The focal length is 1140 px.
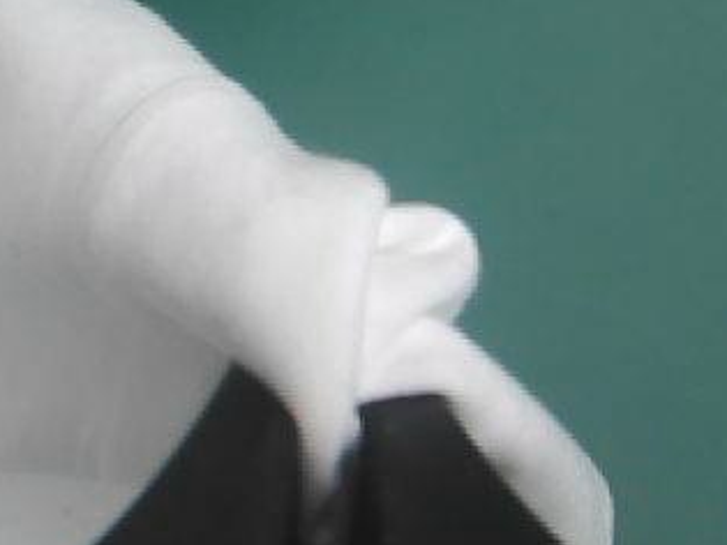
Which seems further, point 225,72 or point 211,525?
point 225,72

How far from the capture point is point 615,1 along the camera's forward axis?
0.341 m

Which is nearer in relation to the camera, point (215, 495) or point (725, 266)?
point (215, 495)

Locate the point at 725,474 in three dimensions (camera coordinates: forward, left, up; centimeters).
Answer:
(31.0, -9.3, -5.1)

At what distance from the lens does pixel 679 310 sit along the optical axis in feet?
1.047

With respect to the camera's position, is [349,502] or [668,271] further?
[668,271]

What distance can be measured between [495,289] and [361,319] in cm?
20.2

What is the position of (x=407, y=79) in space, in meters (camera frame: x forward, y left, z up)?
(0.328, -0.013, 0.056)

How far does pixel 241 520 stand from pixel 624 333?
0.245 metres

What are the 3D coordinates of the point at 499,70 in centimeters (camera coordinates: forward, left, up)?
(33.1, -4.0, 5.9)

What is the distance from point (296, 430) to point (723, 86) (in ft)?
0.893

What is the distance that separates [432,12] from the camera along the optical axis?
33.4cm

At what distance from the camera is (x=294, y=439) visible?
0.097m

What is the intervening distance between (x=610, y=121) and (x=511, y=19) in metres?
0.042

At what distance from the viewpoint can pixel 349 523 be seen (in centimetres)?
10.4

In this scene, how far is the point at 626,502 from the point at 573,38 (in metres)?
0.130

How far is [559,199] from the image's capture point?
323 millimetres

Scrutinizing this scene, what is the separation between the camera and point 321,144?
0.320 metres

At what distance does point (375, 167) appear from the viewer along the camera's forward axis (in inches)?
12.61

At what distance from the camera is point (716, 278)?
323 millimetres
